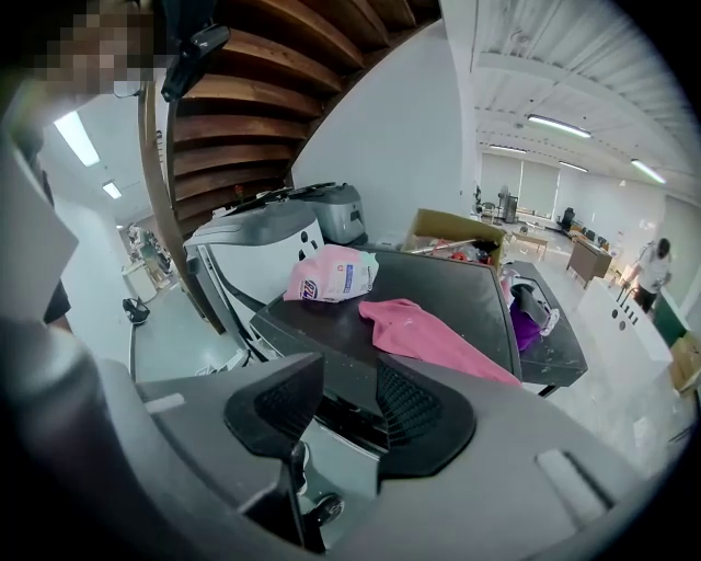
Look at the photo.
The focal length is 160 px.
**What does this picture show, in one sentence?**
It is a wide-angle view from a gripper facing a dark table with a pink cloth and a pink and white package, in a bright indoor space with a wooden staircase.

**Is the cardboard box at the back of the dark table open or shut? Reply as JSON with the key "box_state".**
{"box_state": "open"}

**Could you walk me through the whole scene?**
A black gripper reaches toward a dark tabletop holding a pink cloth and a pink and white package, with a cardboard box of items behind them. A wooden staircase rises at the back beside a white wall. To the right, a bright room with ceiling lights stretches away, with desks and a person standing in it.

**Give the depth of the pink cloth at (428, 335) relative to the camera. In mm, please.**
The pink cloth at (428, 335) sits 279mm from the camera.

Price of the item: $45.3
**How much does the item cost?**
It costs $45.3.

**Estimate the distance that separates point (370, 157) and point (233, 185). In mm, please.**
The distance separating point (370, 157) and point (233, 185) is roughly 1341mm.

